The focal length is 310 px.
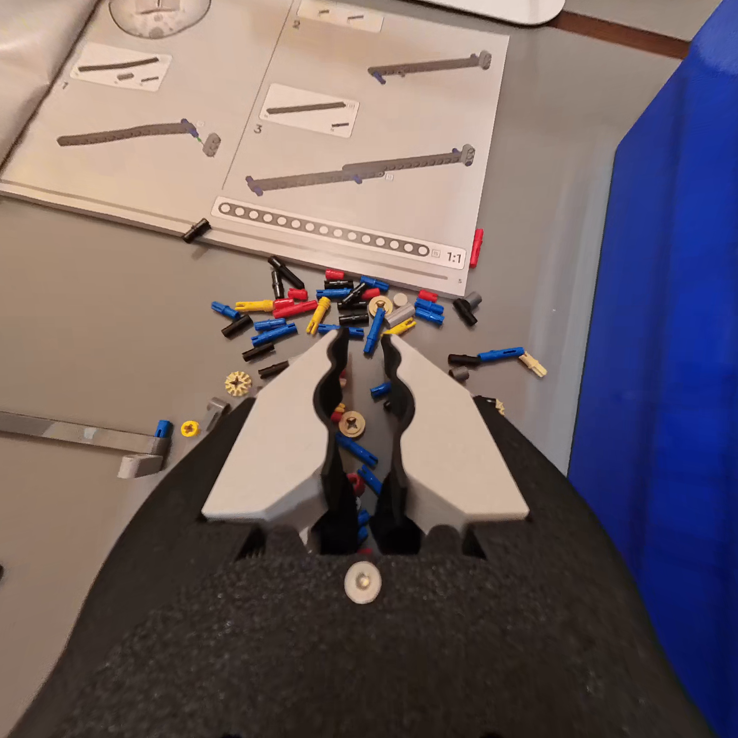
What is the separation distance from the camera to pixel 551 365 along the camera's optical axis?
167mm

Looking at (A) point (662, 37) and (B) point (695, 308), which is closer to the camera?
(B) point (695, 308)

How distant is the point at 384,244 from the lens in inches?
6.86

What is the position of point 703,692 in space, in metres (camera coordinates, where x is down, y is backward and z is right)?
(0.077, -0.074, 0.080)

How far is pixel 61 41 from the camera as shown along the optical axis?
0.610 ft

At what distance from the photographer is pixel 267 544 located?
2.28 inches

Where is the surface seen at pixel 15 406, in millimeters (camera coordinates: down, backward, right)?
(18, -150, -171)

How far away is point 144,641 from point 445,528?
50mm

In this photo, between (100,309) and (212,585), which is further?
(100,309)

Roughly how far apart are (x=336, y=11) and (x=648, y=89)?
218 millimetres

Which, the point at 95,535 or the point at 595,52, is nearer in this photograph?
the point at 95,535

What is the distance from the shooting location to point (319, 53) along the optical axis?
20.1 centimetres

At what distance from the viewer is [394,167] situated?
0.608 ft

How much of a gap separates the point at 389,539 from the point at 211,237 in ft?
0.592

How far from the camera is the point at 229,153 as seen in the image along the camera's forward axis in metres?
0.182

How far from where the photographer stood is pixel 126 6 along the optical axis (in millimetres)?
201

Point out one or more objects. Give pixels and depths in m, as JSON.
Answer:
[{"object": "open instruction booklet", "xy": [319, 120], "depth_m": 0.190}, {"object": "black pin", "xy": [195, 230], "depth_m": 0.164}, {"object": "blue pin", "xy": [373, 331], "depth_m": 0.160}]

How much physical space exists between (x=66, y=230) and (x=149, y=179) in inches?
2.10
